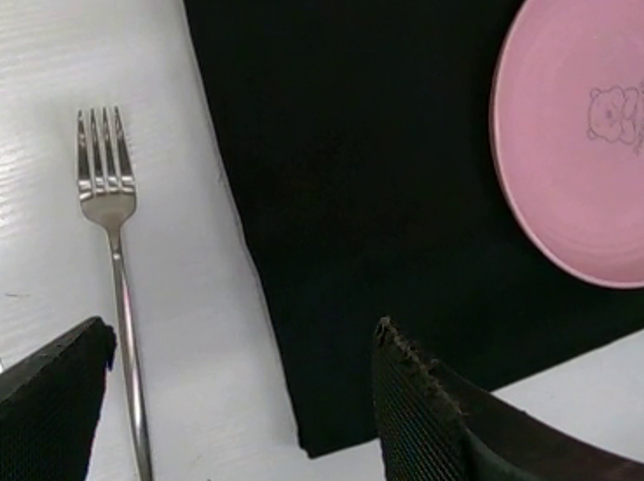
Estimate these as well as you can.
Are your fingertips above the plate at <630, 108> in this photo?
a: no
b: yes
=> a
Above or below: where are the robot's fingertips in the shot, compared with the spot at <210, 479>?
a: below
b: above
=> b
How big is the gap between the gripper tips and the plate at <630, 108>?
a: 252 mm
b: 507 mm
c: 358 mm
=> c
